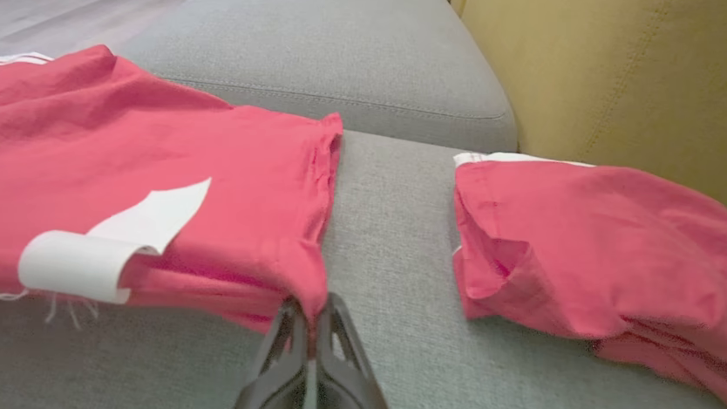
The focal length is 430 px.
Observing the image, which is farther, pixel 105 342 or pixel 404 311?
pixel 404 311

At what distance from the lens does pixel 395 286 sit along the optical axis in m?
0.214

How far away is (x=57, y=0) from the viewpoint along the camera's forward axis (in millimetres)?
1944

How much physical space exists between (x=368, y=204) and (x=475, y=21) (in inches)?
40.64

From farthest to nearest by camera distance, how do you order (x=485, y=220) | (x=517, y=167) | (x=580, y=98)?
(x=580, y=98)
(x=517, y=167)
(x=485, y=220)

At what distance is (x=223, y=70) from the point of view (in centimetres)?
53.7

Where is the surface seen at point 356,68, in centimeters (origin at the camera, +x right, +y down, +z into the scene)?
(-1.0, -16.8, 57.2)

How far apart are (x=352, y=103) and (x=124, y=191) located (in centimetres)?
37.8

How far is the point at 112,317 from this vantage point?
16.3cm

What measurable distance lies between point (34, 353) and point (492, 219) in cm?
21.6

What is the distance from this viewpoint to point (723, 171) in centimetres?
47.9

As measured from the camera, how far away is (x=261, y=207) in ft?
0.668

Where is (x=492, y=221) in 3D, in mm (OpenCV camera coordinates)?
(65, 10, 229)

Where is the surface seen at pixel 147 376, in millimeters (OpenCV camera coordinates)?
(-82, 65, 147)

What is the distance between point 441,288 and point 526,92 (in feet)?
1.672

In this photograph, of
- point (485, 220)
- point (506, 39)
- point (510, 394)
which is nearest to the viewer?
point (510, 394)

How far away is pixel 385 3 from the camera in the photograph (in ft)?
2.763

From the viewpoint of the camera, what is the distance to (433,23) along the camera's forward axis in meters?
0.806

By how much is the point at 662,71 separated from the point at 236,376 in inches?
18.75

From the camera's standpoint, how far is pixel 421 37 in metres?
0.708

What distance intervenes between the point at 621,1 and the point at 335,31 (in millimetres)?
337

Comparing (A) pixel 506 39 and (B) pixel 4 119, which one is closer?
(B) pixel 4 119

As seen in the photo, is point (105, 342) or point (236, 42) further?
point (236, 42)
